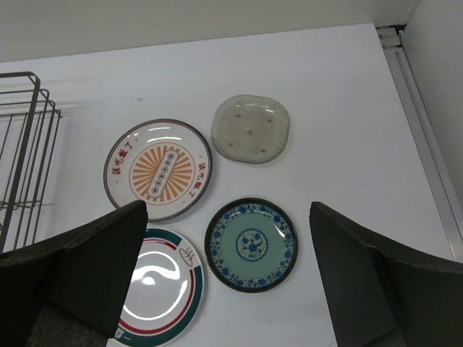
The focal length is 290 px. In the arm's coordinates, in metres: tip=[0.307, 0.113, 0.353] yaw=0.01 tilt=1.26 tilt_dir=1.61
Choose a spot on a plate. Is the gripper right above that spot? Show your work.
Plate: pixel (158, 164)
Where the gripper would land: (255, 262)
Error right in the picture: about -0.179 m
Error up in the picture: about 0.175 m
Picture right, in the arm's axes = (cos(yaw), sin(yaw)) = (cos(0.01), sin(0.01)) = (1.000, 0.010)
Picture up, in the arm's axes = (-sin(yaw), cos(yaw)) = (-0.010, 1.000)
Move = error right * picture right + error up * picture up = -0.179 * (1.000, 0.010) + 0.175 * (-0.010, 1.000) = (-0.181, 0.173) m
New position = tip + move = (0.307, 0.113) + (-0.181, 0.173) = (0.126, 0.286) m
Distance to move = sqrt((-0.181)^2 + 0.173^2) = 0.250 m
Lined up (within 0.02 m)? 0.250 >= 0.02, so no
